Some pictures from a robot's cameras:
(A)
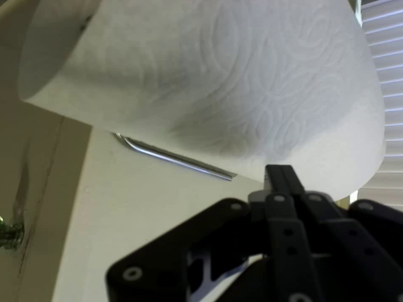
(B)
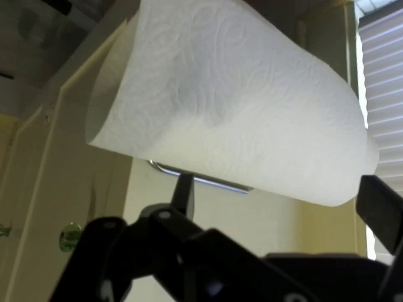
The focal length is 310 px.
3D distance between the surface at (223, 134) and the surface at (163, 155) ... 4.8 cm
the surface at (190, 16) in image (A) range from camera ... 11.4 cm
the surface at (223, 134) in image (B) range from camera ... 23.3 cm
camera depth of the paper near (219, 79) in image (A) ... 13.2 cm
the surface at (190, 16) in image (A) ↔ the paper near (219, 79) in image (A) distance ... 2.9 cm
